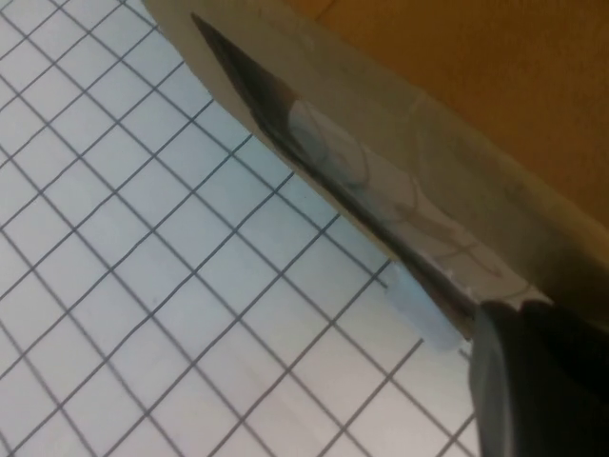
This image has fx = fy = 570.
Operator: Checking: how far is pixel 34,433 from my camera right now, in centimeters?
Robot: 37.6 cm.
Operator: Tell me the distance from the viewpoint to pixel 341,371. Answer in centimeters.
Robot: 35.6 cm.
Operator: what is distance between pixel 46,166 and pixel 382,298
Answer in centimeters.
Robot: 28.9 cm.
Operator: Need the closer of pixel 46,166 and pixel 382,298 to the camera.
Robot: Pixel 382,298.
